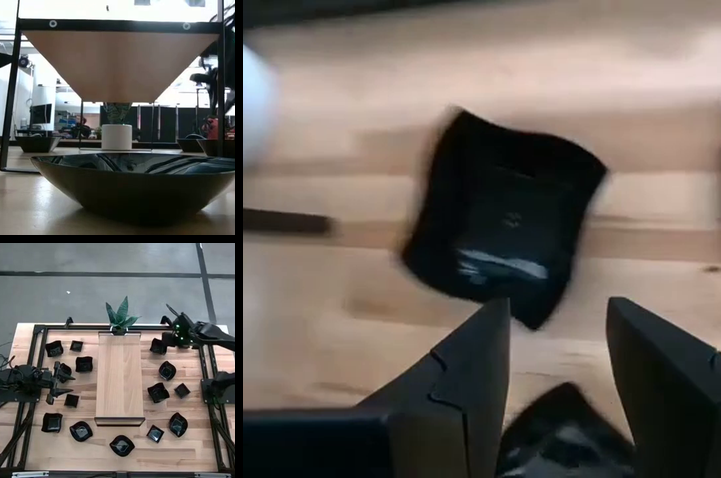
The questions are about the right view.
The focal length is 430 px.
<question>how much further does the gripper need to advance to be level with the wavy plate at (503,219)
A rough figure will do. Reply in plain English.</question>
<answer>13 cm more.</answer>
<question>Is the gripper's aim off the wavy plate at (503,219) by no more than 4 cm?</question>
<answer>yes</answer>
